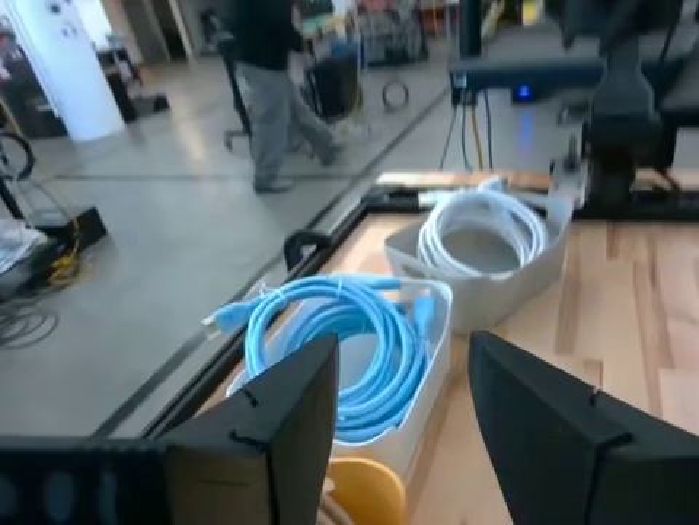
point [476, 502]–point [98, 88] distance (meters):
5.880
closest between point [111, 226] and point [102, 156]:
point [111, 226]
nearer item, point [98, 88] vs point [348, 393]:
point [348, 393]
point [476, 502] depth estimate (meters):
0.342
depth reading for point [558, 341] (meters):
0.463
estimated depth of point [618, 251] (meters):
0.573
